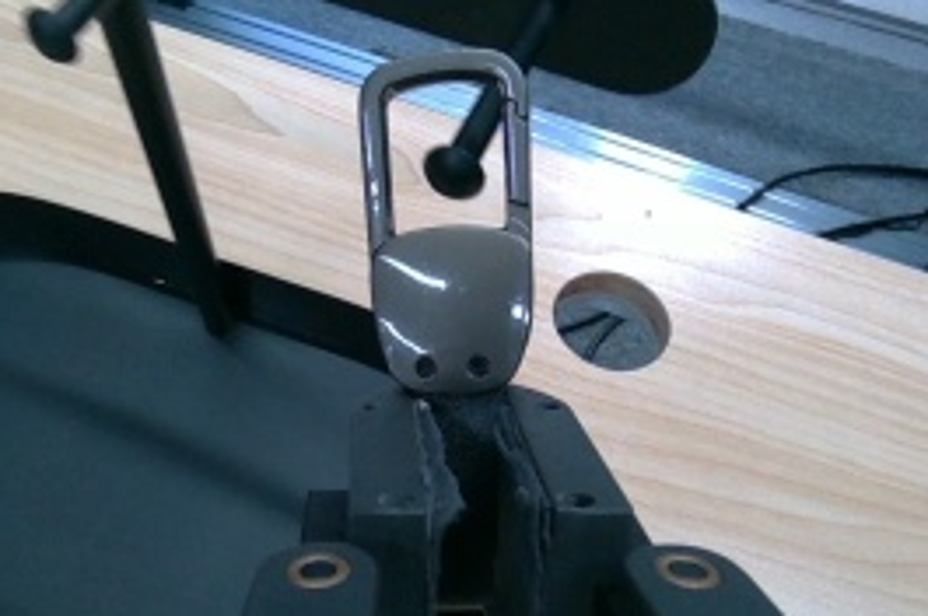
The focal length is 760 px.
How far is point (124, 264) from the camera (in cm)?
30.9
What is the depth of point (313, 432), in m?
0.285
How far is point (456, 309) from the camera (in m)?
0.109
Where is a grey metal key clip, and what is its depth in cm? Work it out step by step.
Pixel: (449, 271)
Opposite edges: (442, 54), (455, 394)
Size in the image = √((455 − 442)² + (394 − 54)²) = 340 px
Physical size ≈ 5.0 cm
Distance from the camera = focal length × physical size ÷ size in the image = 760 × 5.0 ÷ 340 = 11.2 cm
